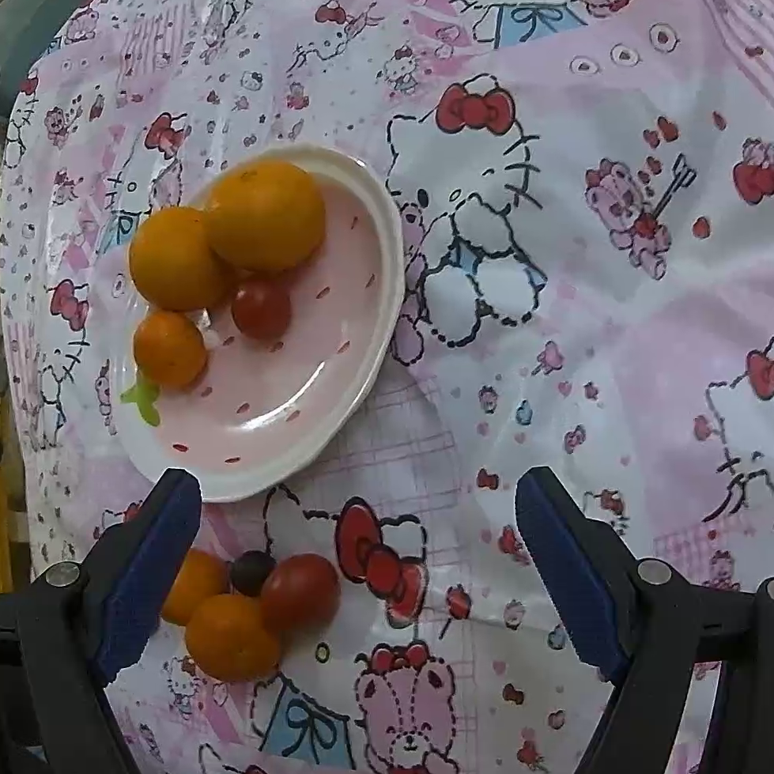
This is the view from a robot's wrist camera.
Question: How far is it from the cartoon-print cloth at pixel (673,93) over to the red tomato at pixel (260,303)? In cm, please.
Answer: 22.0 cm

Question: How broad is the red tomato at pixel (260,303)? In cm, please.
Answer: 3.1 cm

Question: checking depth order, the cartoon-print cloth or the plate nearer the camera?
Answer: the cartoon-print cloth

